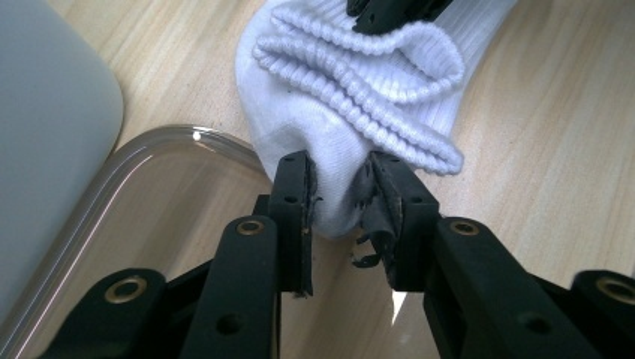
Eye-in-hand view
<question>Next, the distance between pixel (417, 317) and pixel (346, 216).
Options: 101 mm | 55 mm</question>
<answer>55 mm</answer>
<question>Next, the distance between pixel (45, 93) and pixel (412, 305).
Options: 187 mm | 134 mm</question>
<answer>134 mm</answer>
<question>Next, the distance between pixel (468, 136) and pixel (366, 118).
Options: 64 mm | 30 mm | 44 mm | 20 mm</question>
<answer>64 mm</answer>
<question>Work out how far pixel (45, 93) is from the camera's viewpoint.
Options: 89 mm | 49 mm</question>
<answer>89 mm</answer>
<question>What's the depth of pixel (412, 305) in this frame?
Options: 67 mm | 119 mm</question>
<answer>119 mm</answer>
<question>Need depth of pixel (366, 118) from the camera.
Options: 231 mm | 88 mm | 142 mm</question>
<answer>88 mm</answer>
